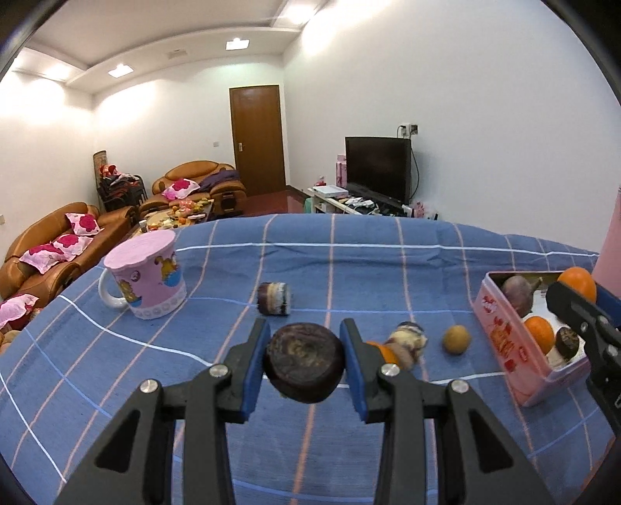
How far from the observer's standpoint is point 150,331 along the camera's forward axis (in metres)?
0.224

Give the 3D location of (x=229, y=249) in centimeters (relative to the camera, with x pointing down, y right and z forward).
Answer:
(-2.3, -10.5, 32.6)

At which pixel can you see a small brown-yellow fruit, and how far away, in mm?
(457,339), 174 mm

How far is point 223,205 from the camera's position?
9.864 feet

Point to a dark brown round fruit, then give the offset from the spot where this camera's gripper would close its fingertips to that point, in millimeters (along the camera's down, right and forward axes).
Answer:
[305,361], offset (6, 1, -36)

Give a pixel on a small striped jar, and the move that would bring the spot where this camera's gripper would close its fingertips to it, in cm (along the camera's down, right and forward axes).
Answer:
(274,298), offset (-0.2, -2.8, 10.5)

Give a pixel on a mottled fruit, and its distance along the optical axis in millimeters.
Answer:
(406, 342), 167 millimeters

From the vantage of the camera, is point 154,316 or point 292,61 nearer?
point 154,316

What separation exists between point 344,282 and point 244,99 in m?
4.353

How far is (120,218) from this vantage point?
2.383 metres

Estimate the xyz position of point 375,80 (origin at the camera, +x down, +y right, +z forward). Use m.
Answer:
(-1.526, 0.591, 1.461)

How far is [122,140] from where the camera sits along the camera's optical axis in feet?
9.126

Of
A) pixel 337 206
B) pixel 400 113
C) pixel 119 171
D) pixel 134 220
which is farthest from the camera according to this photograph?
pixel 119 171

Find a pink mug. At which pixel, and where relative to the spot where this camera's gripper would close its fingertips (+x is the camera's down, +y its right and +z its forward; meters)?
[146, 280], offset (-0.019, -0.175, 0.092)

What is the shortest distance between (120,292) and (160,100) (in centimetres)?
436.2

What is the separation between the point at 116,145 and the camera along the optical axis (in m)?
2.775

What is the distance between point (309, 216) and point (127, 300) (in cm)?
27.0

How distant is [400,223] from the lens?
0.978 ft

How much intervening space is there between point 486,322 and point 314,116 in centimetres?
316.4

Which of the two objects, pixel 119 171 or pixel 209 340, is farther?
pixel 119 171

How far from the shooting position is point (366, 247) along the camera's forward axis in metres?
0.289

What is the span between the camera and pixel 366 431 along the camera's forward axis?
0.132 meters
